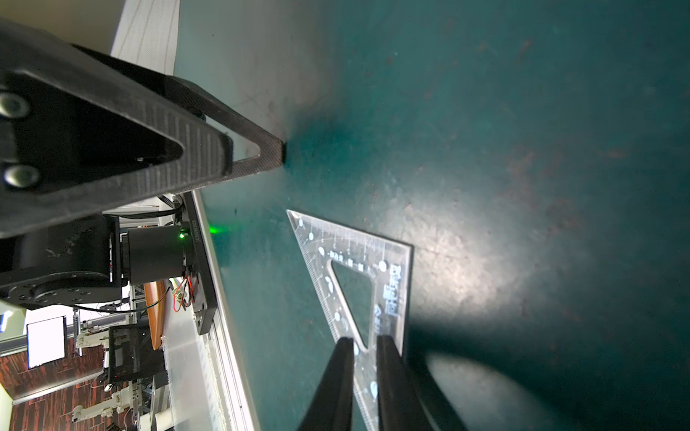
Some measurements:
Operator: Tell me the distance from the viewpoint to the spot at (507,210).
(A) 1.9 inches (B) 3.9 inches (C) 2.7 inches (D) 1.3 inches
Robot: (C) 2.7 inches
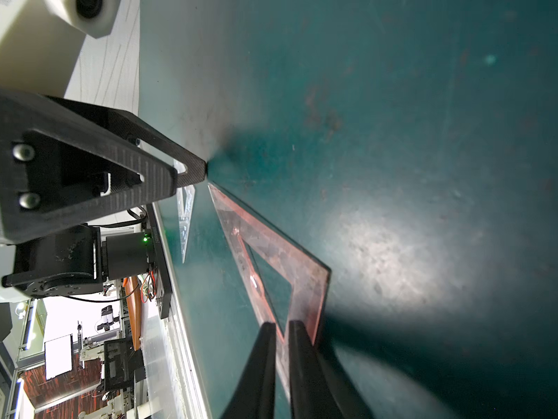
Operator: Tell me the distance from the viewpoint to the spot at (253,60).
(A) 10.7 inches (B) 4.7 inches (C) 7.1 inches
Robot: (B) 4.7 inches
